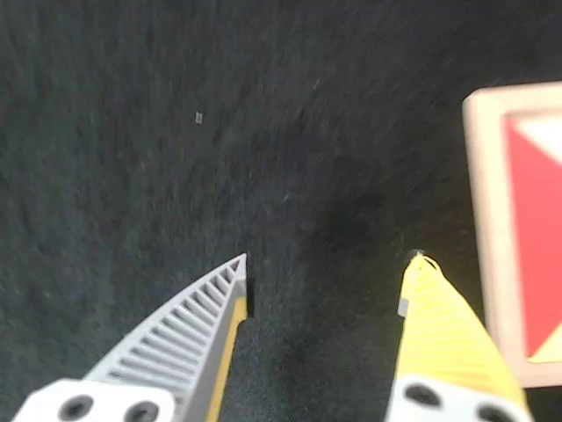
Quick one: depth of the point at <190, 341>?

Roughly 91 millimetres from the viewpoint.

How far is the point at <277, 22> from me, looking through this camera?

163 millimetres or so.

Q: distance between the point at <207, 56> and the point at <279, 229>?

It's about 76 millimetres.

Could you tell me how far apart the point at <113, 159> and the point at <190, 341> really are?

101 millimetres

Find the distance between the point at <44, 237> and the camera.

About 167 millimetres from the camera.

